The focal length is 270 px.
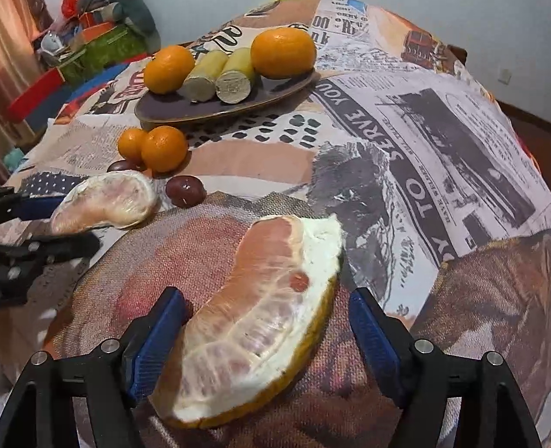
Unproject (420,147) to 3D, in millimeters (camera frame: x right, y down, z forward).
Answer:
(115, -60, 184)

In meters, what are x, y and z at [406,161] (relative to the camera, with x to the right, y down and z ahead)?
(0.092, -0.044, 0.170)

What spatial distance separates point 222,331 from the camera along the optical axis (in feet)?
0.302

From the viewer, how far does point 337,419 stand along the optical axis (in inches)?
3.37

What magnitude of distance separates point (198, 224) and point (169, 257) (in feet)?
0.086

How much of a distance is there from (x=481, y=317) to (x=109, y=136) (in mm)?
357

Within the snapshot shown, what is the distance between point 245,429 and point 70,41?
73.98 inches

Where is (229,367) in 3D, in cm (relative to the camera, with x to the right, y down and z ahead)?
(-1.6, 5.0, 8.4)

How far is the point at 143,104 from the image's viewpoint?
0.251 m

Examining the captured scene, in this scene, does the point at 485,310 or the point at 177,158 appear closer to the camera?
the point at 485,310

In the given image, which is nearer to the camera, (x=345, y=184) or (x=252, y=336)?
(x=252, y=336)

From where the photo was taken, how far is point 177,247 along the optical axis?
5.73 inches

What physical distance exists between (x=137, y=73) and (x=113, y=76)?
0.731 meters

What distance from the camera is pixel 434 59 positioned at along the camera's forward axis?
36.2 centimetres

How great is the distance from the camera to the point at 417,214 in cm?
14.8

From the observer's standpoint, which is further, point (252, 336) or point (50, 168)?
point (50, 168)

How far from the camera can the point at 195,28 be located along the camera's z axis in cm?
125.6

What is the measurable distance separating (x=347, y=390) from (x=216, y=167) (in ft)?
0.517

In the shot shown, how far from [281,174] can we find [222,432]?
5.78 inches

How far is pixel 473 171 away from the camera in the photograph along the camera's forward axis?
7.03 inches

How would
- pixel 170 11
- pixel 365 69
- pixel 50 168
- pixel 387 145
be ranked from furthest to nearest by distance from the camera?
pixel 170 11
pixel 365 69
pixel 50 168
pixel 387 145

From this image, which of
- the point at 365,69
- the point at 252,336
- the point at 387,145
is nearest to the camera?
the point at 252,336

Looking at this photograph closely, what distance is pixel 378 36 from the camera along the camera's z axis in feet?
1.293
